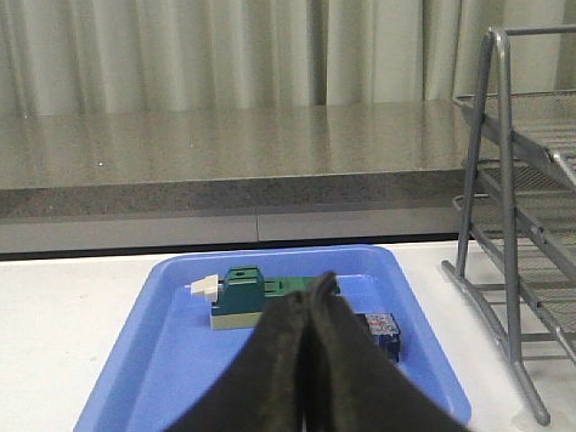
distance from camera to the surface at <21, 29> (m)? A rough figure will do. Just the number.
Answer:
1.25
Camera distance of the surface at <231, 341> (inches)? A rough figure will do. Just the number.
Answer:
22
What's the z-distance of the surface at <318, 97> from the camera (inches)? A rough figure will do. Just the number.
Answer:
52
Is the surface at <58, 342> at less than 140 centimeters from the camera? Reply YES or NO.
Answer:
YES.
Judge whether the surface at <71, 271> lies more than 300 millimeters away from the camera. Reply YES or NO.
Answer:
YES.
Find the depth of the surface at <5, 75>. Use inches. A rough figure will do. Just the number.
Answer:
51
